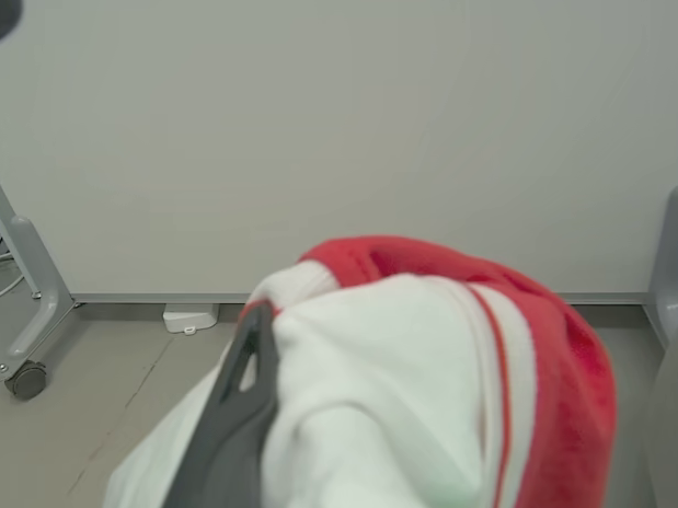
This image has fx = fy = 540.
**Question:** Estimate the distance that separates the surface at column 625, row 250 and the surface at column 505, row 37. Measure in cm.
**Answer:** 31.7

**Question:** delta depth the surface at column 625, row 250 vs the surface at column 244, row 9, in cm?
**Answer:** 9.7

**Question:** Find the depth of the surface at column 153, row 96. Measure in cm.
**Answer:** 69.4

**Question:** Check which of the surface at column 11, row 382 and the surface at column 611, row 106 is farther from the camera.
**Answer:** surface at column 11, row 382

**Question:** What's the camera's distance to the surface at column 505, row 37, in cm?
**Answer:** 59.8

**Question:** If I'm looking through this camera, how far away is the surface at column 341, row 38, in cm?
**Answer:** 62.3

